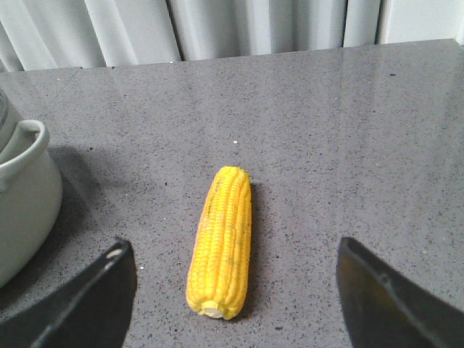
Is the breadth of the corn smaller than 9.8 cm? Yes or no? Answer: yes
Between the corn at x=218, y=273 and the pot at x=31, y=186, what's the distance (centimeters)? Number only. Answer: 20.4
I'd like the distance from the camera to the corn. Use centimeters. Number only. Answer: 28.1
